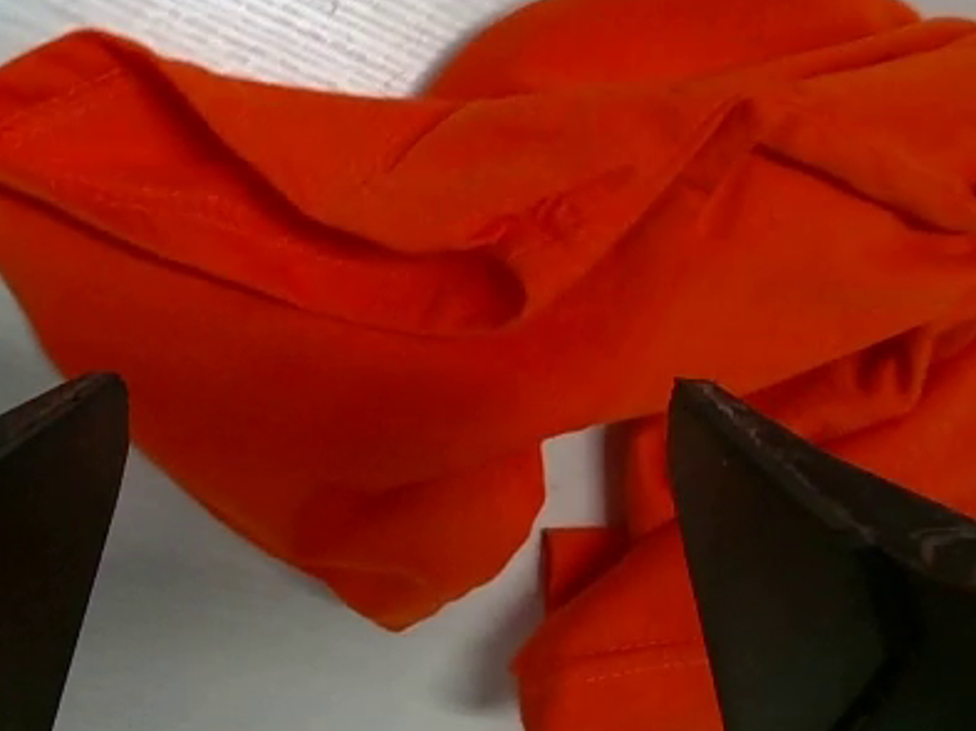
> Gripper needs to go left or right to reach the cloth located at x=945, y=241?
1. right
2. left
1
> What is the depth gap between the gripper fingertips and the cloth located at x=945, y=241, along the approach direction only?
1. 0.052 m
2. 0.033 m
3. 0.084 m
3
